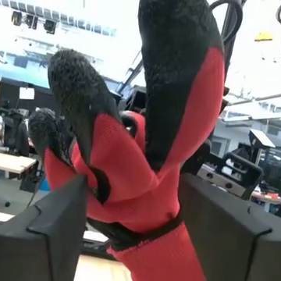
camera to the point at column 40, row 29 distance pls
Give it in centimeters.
approximately 441.0 cm
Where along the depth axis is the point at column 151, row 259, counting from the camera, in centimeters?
approximately 16.0 cm
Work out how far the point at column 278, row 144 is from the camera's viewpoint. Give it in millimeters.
approximately 5283 mm
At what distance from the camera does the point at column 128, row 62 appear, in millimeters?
approximately 4591 mm
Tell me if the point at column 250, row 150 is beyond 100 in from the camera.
yes
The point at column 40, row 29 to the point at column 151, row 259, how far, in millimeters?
approximately 5079 mm
